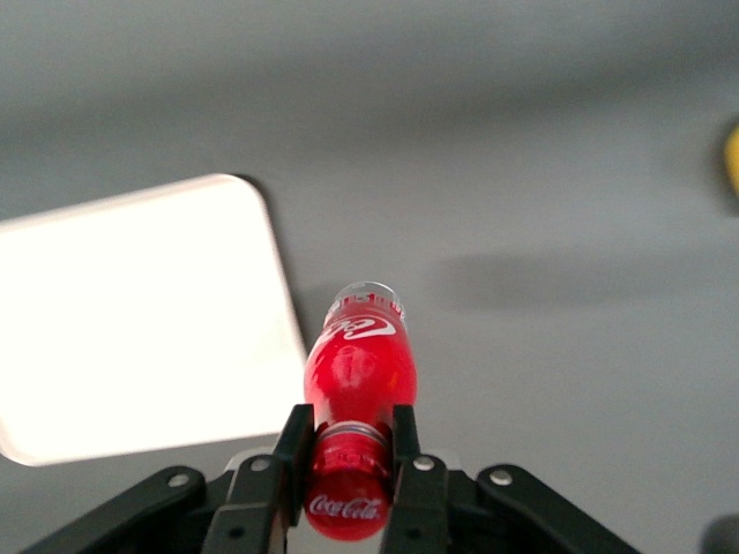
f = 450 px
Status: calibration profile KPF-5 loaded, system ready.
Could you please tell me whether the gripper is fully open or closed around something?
Closed around a bottle
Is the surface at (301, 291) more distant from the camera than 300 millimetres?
yes
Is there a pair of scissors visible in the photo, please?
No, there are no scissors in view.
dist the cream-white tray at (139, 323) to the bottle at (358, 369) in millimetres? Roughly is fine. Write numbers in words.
three hundred sixty-seven millimetres
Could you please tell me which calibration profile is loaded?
KPF-5
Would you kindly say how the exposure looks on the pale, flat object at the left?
Overexposed, very bright
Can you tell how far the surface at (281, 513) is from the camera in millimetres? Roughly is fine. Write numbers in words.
one hundred seven millimetres
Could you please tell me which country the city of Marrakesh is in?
Marrakesh is in Morocco.
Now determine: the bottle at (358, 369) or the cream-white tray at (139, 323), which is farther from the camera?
the cream-white tray
